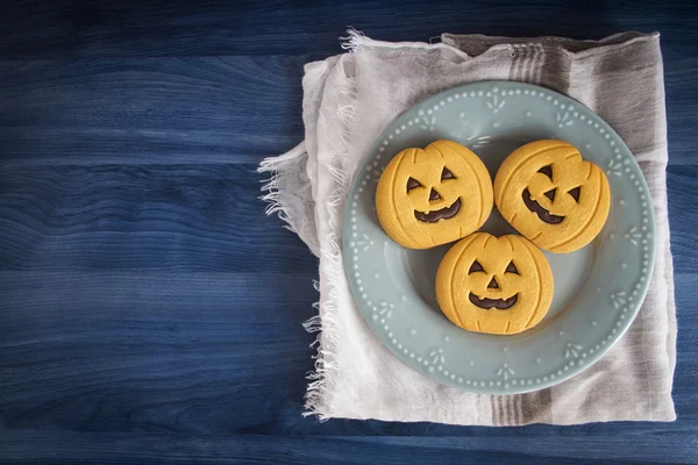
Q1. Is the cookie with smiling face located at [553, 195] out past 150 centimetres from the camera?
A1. No

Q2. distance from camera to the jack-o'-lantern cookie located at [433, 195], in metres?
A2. 0.635

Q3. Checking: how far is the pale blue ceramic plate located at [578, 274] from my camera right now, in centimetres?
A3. 66.2

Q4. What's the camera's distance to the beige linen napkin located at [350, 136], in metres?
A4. 0.675

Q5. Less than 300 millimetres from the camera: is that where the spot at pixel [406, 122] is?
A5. No

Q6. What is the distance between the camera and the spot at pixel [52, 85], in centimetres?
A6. 71.0

